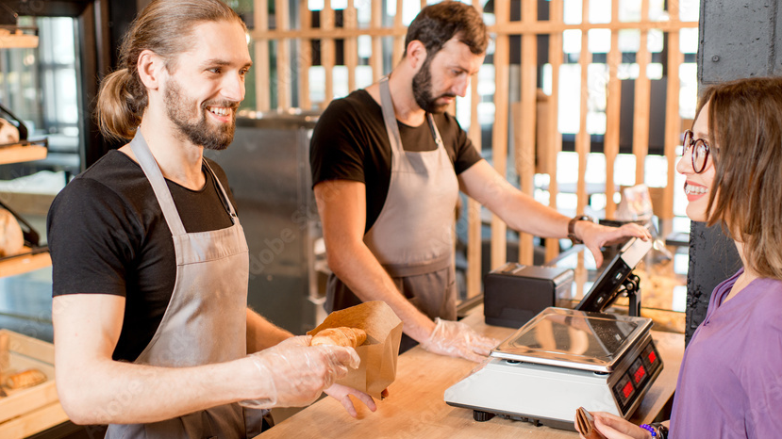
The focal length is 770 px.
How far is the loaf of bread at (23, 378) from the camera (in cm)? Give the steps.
Edge pixels: (5, 385), (44, 374)
Actual span ≈ 13.1 cm
Span in pixels = √((44 − 5)² + (385 − 374)²) = 41 px
Depth = focal length × actual span ÷ span in pixels = 770 × 13.1 ÷ 41 = 246.0 cm
